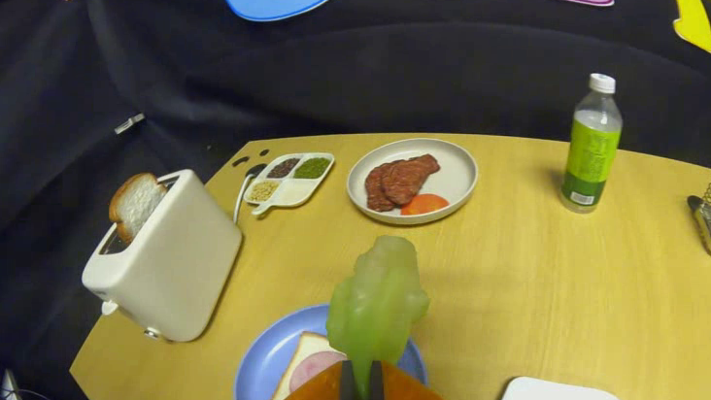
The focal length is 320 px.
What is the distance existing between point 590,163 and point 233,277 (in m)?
0.53

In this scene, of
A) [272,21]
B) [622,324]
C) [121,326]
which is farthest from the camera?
[272,21]

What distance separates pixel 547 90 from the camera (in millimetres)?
500

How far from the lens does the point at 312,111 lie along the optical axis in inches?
29.03

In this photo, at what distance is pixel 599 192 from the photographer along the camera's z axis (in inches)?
13.22

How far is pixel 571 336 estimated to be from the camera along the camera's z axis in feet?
0.78

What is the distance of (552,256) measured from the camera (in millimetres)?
327

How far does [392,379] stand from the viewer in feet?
0.37

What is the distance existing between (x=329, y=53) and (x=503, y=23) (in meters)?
0.35

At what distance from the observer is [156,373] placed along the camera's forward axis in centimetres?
33.0

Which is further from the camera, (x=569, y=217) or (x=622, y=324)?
(x=569, y=217)

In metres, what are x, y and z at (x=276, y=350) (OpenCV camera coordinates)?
(-0.087, 0.181, 0.296)

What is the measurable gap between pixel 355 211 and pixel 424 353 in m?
0.28

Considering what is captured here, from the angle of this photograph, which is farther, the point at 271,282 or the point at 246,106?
the point at 246,106

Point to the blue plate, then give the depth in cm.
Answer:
(260, 364), 28.1 cm

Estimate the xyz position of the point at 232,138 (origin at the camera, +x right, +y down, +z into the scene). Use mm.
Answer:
(-367, -221, 897)

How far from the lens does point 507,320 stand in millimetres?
281

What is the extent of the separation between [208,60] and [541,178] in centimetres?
81.3
